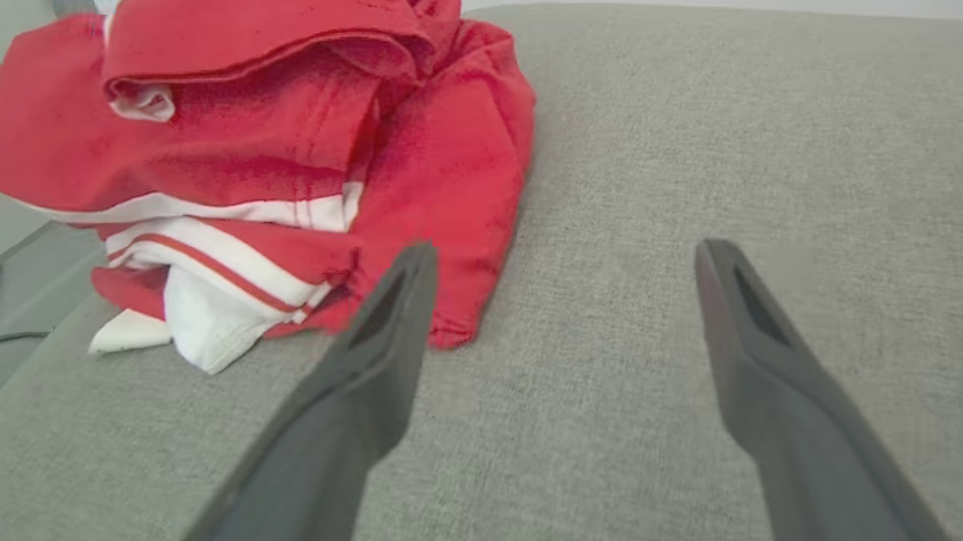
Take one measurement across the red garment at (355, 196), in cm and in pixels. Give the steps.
True span ≈ 18.6 cm
Edge pixels: (111, 15), (488, 295)
Apparent span = √((488 − 111)² + (295 − 15)²) = 470 px
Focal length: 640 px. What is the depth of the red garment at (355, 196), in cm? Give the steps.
Distance from the camera = focal length × true span / apparent span = 640 × 18.6 / 470 = 25.3 cm
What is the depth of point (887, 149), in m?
0.289
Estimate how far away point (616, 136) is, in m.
0.318
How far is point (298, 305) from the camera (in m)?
0.229
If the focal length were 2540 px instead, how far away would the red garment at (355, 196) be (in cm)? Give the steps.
Distance from the camera = focal length × true span / apparent span = 2540 × 18.6 / 470 = 100.5 cm
